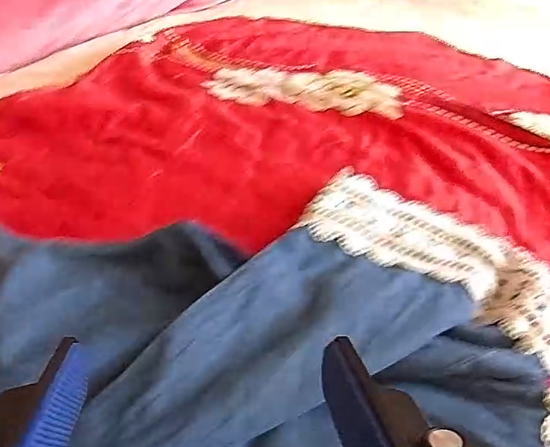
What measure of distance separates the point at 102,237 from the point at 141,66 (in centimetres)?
30.4

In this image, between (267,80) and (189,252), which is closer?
(189,252)

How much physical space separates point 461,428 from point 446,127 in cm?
28.9

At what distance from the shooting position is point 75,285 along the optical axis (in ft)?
0.827

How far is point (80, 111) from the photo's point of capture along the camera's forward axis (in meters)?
0.410

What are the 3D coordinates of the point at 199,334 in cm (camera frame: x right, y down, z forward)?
(-3.5, 5.2, 21.3)

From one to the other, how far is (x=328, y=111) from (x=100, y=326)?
11.43 inches

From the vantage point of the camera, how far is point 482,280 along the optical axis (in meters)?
0.251

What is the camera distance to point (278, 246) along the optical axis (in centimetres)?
25.8

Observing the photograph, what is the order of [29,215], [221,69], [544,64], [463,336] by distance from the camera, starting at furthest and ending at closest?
[544,64] → [221,69] → [29,215] → [463,336]

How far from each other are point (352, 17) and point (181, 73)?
1.336ft

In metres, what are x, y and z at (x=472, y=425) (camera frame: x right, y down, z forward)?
(0.092, 0.088, 0.185)

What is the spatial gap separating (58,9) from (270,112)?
1.597 ft

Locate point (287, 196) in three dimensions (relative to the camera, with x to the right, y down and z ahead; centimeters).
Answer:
(0.9, -1.9, 32.7)

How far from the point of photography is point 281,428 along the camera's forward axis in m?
0.189

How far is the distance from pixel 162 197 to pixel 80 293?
0.337 feet

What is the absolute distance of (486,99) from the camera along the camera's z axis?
471 millimetres

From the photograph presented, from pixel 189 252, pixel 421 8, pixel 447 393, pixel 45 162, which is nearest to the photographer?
pixel 447 393

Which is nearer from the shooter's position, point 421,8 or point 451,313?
point 451,313

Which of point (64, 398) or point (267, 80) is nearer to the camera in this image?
point (64, 398)

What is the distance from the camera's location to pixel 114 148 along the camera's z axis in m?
0.375

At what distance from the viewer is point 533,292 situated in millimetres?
242

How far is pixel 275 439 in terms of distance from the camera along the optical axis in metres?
0.184
